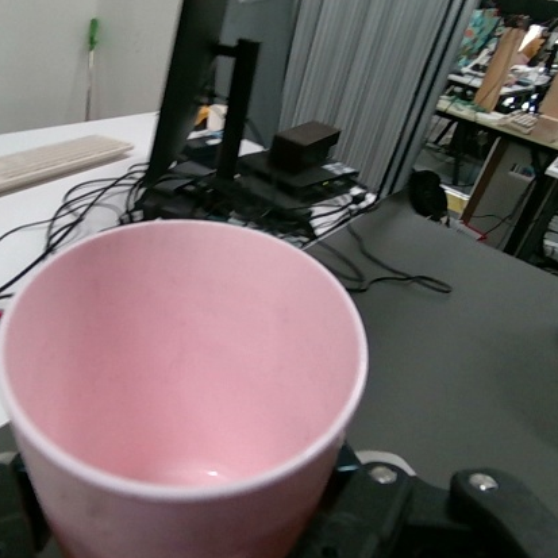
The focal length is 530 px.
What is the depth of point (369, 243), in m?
1.042
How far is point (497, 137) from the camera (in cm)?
257.5
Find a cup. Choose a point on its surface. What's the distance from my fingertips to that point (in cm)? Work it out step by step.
Where the fingertips would meet: pixel (191, 441), depth: about 16.4 cm
Cup: pixel (181, 380), depth: about 15.4 cm
Forward = object depth - fingertip depth = 15.4 - 16.4 = -1.0 cm
Right of the fingertips: about -0.2 cm
Down from the fingertips: about -2.2 cm
Straight-line distance = sqrt(forward^2 + right^2 + down^2) = sqrt((-1.0)^2 + (-0.2)^2 + (-2.2)^2) = 2.4 cm
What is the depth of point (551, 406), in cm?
71.5
